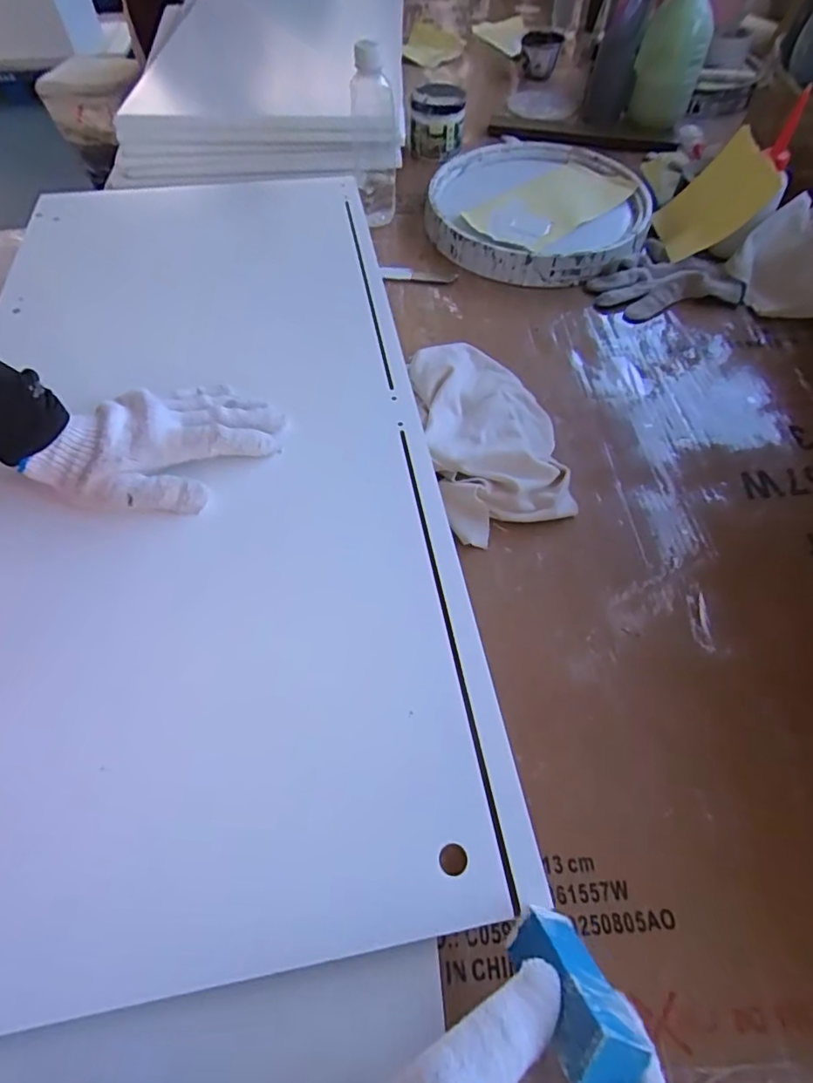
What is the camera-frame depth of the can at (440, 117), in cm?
81.9
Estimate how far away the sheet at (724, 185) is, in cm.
63.8
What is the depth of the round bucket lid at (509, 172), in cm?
72.5
